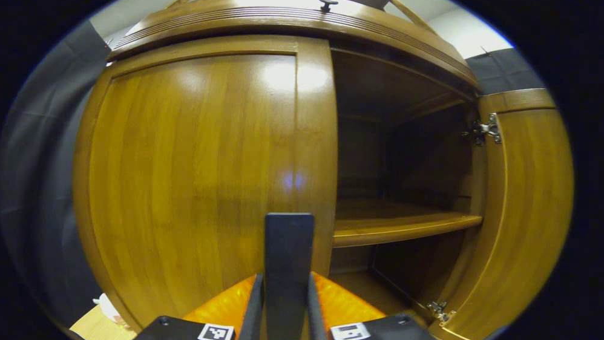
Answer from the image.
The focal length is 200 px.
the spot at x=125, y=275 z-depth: 10.4 centimetres.
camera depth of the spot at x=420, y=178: 38.6 centimetres.
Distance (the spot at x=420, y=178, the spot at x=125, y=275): 54.1 centimetres.
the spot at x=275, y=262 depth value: 10.8 centimetres.
